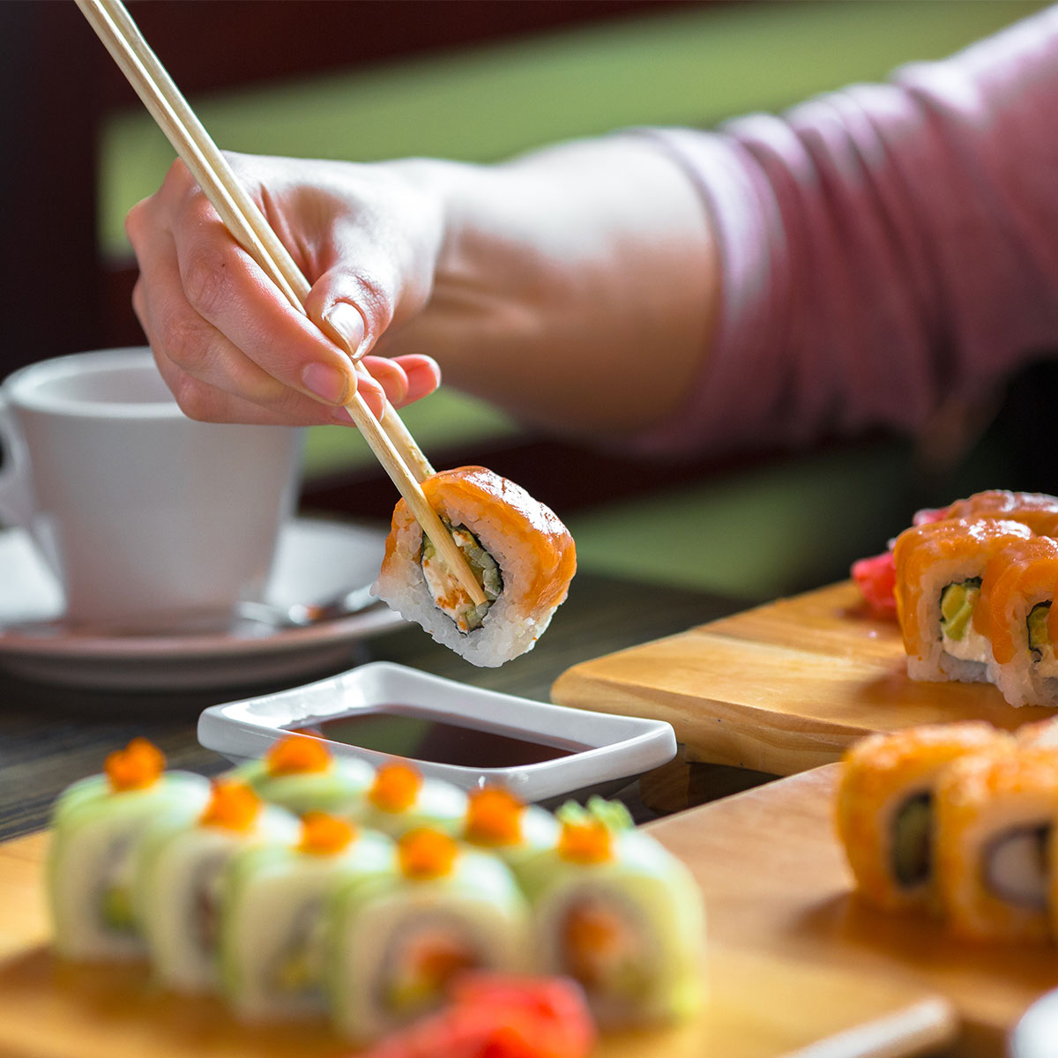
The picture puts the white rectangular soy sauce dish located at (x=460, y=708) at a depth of 27.1 inches.
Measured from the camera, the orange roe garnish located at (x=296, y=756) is 21.7 inches away.
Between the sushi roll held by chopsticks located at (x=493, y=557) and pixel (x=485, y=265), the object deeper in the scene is pixel (x=485, y=265).
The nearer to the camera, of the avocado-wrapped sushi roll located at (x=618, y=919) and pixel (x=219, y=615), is the avocado-wrapped sushi roll located at (x=618, y=919).
